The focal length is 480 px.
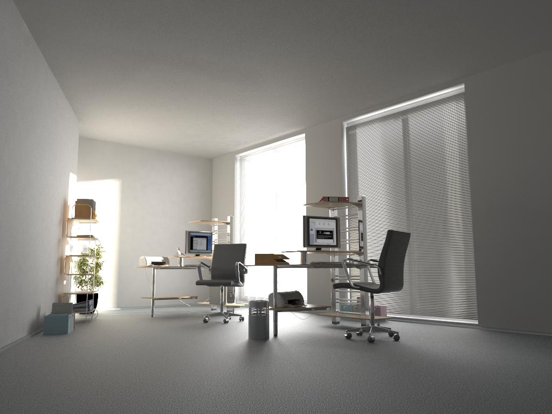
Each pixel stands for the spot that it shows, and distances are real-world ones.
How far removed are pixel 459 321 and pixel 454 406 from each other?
11.9ft

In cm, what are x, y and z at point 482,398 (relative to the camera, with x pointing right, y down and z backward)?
(109, 101, -252)

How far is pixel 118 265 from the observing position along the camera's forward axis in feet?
28.0

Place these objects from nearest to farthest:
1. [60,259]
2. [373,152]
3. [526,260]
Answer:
1. [526,260]
2. [60,259]
3. [373,152]

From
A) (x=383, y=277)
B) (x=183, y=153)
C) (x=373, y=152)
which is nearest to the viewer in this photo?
(x=383, y=277)

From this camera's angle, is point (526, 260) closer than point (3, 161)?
No

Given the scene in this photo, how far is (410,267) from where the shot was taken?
628 cm

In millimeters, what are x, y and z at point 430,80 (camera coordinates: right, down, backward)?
(1911, -1564, -5915)

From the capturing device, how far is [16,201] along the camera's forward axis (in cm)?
438

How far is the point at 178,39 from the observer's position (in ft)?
15.9

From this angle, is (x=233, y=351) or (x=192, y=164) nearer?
(x=233, y=351)

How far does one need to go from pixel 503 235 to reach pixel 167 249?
6033 millimetres

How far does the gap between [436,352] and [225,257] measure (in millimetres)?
3493

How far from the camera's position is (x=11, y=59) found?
4.14 m

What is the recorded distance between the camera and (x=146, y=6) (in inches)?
167

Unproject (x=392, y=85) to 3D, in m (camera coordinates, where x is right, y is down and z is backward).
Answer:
(1.48, -1.54, -6.09)

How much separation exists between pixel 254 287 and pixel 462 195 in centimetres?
428

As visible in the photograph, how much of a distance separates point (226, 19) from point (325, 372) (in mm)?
3222

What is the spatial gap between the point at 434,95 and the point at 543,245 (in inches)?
92.9

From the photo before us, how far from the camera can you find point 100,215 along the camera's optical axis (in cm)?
840

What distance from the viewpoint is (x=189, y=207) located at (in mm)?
9586

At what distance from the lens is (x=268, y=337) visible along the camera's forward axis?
186 inches
